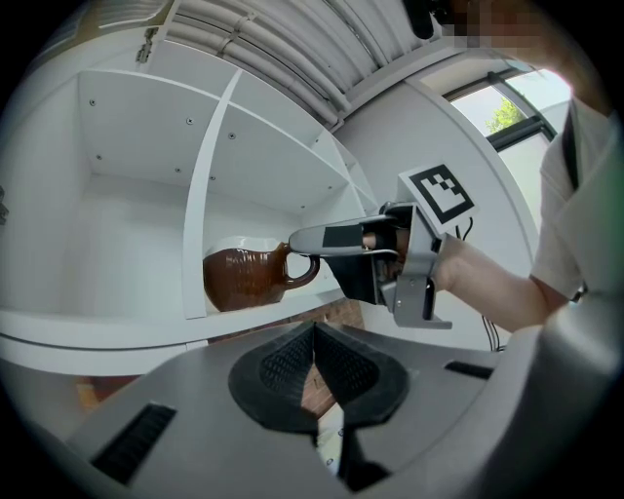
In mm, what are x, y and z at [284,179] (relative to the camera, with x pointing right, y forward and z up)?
(-76, 385, 192)

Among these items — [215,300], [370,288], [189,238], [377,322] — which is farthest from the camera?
[377,322]

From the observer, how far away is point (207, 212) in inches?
12.78

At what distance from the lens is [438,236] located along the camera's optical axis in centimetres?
9.7

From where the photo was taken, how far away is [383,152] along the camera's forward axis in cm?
96.5

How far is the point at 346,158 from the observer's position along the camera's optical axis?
0.721 m

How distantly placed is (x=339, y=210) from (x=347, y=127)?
1319mm

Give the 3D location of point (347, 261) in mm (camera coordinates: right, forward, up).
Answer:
(43, 171, -16)

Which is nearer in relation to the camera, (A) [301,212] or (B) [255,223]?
(B) [255,223]

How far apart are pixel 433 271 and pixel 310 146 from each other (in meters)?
0.692

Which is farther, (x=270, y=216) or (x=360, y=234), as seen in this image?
(x=270, y=216)

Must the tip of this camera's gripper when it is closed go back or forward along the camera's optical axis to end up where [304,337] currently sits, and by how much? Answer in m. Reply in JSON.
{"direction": "back", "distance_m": 0.019}

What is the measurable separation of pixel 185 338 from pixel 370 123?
64.61 inches

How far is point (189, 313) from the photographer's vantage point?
0.254 ft

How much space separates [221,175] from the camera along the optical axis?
0.309 metres

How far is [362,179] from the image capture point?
0.744 meters

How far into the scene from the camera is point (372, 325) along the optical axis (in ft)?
2.215

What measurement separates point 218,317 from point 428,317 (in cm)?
18.2

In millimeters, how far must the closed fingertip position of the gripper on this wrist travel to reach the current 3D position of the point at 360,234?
77

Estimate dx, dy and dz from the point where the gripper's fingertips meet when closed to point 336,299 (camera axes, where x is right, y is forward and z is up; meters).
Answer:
(0.027, 0.085, -0.018)

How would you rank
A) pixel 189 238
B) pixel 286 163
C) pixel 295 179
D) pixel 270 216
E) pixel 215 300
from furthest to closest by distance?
pixel 270 216
pixel 295 179
pixel 286 163
pixel 215 300
pixel 189 238

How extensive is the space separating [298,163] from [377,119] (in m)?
1.283

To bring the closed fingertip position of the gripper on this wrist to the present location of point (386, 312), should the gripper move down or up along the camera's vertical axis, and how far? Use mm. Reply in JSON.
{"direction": "down", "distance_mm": 259}

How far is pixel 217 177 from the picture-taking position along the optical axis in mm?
310

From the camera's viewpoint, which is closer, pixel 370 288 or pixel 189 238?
pixel 189 238

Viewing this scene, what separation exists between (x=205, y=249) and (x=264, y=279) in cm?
26.2

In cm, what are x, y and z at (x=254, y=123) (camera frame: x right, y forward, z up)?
(-10.5, 21.5, 23.3)
